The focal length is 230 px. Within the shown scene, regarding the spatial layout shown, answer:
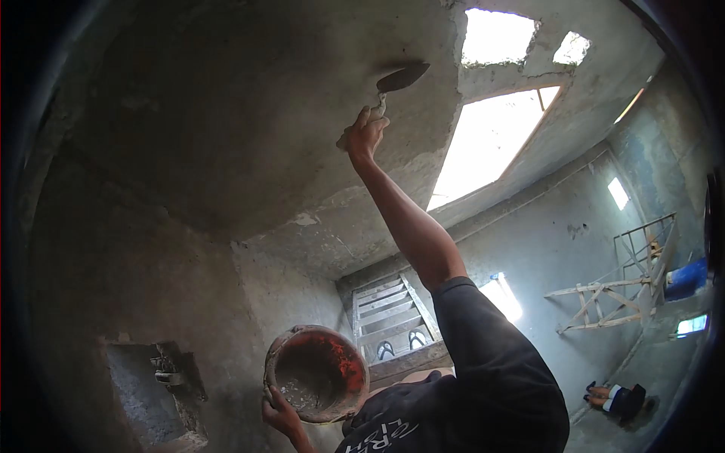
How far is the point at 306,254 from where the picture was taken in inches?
55.28

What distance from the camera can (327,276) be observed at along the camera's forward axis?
7.316ft

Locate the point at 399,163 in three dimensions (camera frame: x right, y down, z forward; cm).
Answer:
(13.0, -24.8, 89.5)

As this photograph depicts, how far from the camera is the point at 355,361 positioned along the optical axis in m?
0.607

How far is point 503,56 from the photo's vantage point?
0.549 m

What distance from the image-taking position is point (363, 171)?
0.420 m

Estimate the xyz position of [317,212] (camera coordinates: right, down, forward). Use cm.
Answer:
(-21.2, -5.8, 99.4)

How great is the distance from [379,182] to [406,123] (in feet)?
1.242

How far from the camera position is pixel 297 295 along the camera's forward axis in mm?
1324

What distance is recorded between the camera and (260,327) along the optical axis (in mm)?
782

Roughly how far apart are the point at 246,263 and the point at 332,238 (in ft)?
1.892

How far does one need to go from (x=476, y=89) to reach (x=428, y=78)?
0.258 metres

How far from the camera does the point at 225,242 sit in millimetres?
757

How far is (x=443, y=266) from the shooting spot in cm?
33.3

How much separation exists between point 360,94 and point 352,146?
18.0cm

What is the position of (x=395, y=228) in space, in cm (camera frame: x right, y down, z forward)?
(5.0, 0.4, 39.8)
